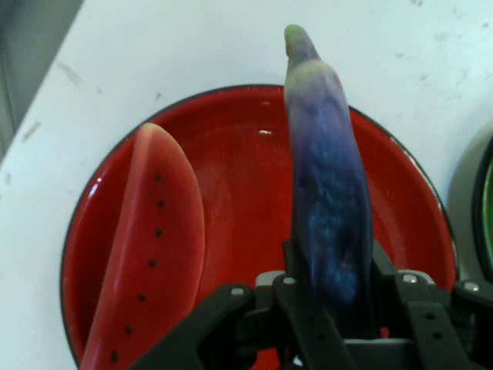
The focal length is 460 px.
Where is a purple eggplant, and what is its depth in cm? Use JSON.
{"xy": [328, 200], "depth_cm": 15.2}
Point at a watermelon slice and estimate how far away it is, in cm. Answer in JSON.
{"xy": [147, 253], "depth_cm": 26.0}
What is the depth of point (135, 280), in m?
0.252
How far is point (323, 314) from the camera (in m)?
0.113
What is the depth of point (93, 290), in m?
0.301
